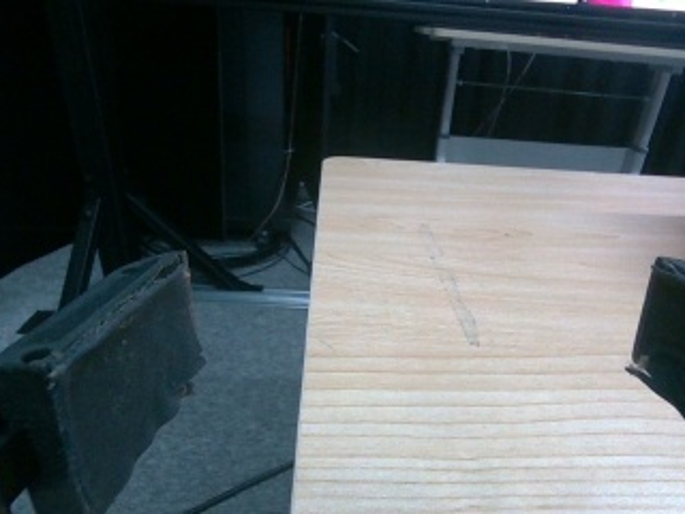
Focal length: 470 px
**Question:** Out of the spot at (242, 378) and the spot at (225, 253), which is closer in?
**Answer:** The spot at (242, 378) is in front.

**Question:** In three-dimensional space, how far apart are the spot at (613, 465) and the spot at (450, 369)?
**Answer:** roughly 0.072 m

**Question:** So is the spot at (9, 290) further from the camera than 0.5 m, would you say? True or false?
**Answer:** True

